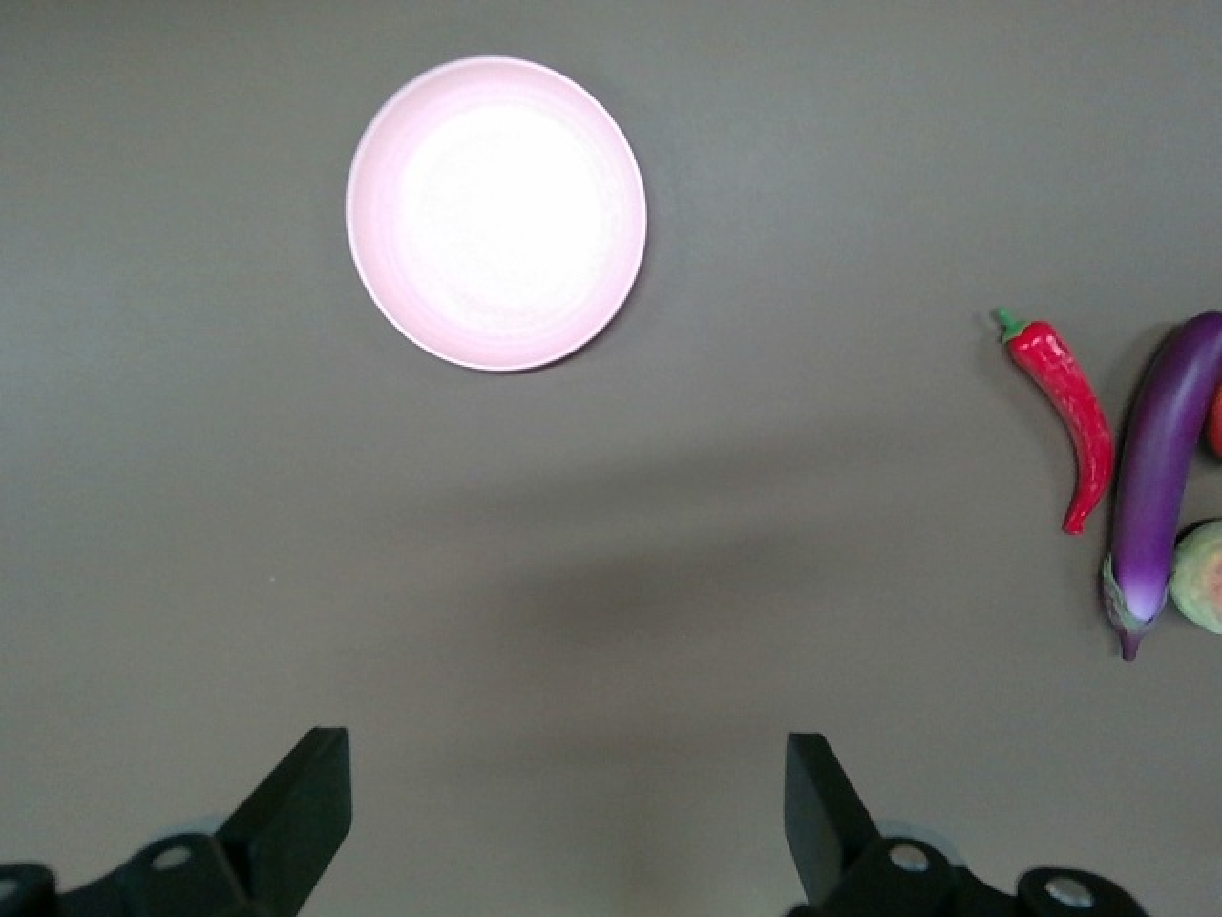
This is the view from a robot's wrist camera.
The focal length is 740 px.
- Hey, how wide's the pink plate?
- 19.7 cm
